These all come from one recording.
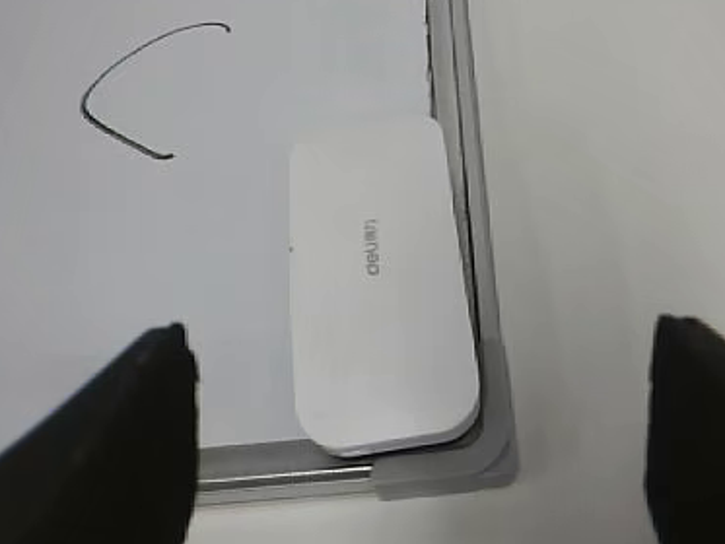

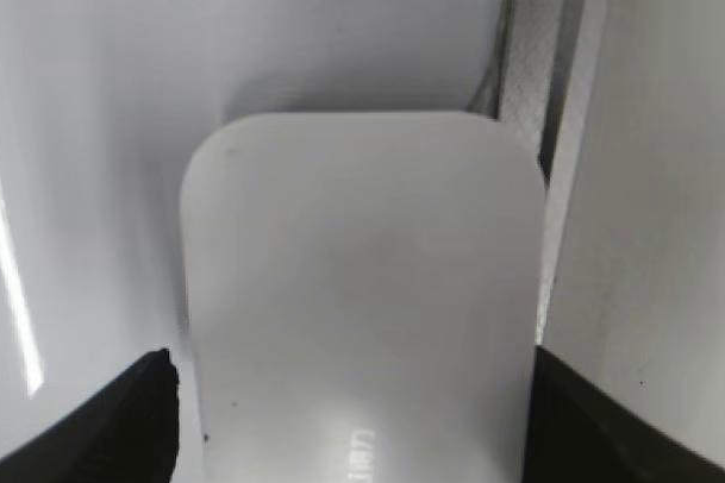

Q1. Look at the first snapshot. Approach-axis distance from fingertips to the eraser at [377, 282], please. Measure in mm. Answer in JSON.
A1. {"result_mm": 195}

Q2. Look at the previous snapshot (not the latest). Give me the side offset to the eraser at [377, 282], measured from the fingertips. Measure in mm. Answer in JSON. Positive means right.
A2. {"right_mm": -11}

